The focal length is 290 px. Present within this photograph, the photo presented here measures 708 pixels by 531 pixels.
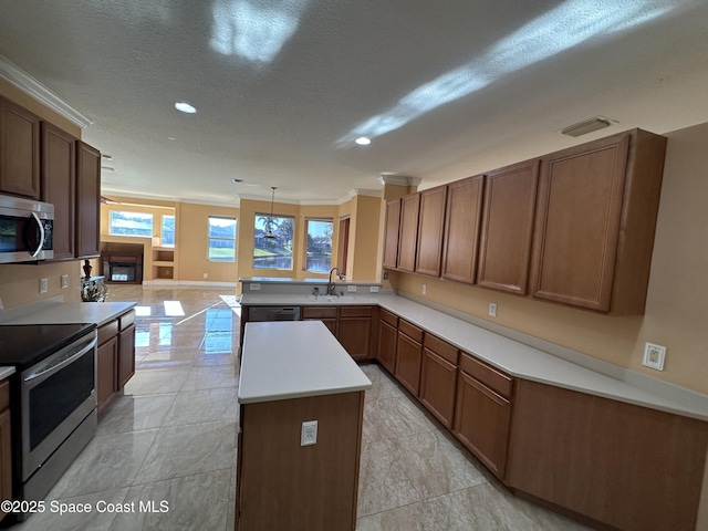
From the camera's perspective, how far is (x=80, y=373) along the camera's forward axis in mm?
2010

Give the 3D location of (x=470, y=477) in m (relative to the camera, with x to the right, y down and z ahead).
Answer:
(0.82, 1.49, 2.06)

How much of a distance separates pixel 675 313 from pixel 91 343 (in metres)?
3.74

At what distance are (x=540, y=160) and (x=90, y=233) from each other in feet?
12.5

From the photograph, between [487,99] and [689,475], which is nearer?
[689,475]

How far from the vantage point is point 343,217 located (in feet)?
23.6

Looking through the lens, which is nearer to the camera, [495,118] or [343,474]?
[343,474]

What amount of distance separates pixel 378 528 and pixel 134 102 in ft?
11.7

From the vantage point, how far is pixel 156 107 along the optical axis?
8.32ft

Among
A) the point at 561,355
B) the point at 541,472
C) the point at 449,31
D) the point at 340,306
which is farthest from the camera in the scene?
the point at 340,306

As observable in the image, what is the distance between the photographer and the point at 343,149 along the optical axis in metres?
3.37

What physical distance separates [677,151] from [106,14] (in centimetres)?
316

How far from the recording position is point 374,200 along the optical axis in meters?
5.81

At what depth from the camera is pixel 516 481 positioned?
1.89 m

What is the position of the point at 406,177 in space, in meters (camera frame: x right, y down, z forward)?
(0.80, -1.34, 4.45)

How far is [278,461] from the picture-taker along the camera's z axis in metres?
1.40

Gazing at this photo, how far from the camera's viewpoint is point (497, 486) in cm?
199

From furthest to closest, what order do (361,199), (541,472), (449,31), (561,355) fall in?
1. (361,199)
2. (561,355)
3. (541,472)
4. (449,31)

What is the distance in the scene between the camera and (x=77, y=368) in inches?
78.1

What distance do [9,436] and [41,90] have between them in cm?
247

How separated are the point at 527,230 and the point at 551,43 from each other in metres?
1.15

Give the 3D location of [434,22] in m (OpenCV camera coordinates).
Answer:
(0.38, -1.16, 1.39)

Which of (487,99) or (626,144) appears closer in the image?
(626,144)
